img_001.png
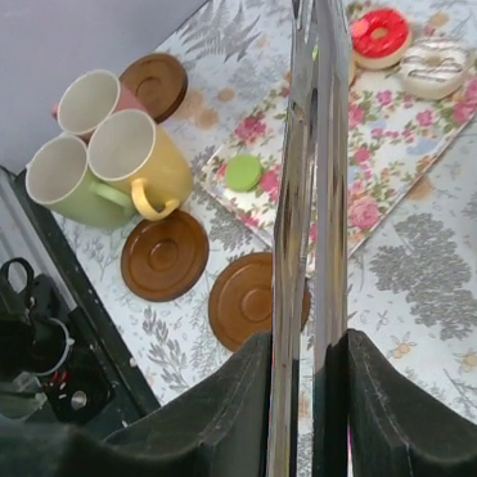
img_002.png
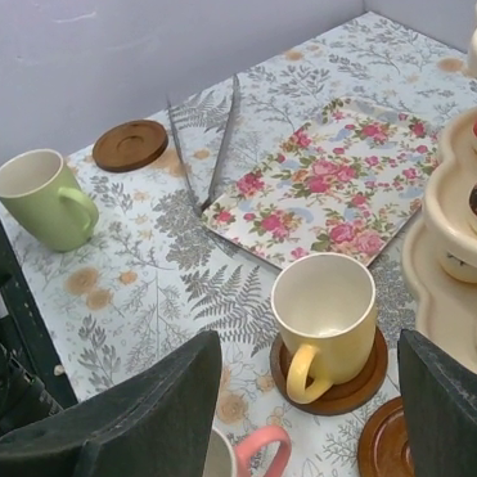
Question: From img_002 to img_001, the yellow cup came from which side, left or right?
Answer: Right

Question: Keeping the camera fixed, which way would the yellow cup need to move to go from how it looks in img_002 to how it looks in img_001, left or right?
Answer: Left

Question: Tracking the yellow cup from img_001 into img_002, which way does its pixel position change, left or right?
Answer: Right

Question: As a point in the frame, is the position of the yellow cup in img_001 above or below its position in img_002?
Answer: Above

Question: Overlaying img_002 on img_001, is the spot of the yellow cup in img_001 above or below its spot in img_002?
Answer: Above

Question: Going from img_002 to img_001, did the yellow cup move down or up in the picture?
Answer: Up

